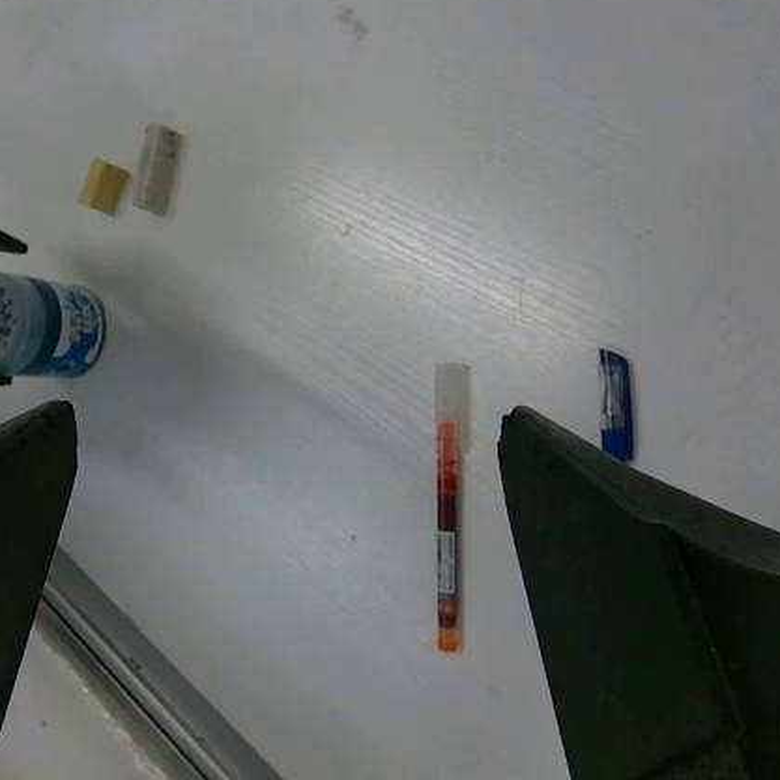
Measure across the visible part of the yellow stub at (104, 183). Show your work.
Actual span ≈ 3.1 cm
Edges: (95, 209), (112, 165)
Apparent span = sqrt((112 - 95)^2 + (209 - 165)^2) = 47 px
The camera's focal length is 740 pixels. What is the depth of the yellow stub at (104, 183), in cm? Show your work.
Distance from the camera = focal length * actual span / apparent span = 740 * 3.1 / 47 = 48.8 cm
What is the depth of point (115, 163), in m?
0.503
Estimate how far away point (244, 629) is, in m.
0.419
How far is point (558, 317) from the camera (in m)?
0.352
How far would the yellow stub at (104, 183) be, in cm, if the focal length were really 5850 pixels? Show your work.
Distance from the camera = focal length * actual span / apparent span = 5850 * 3.1 / 47 = 385.9 cm
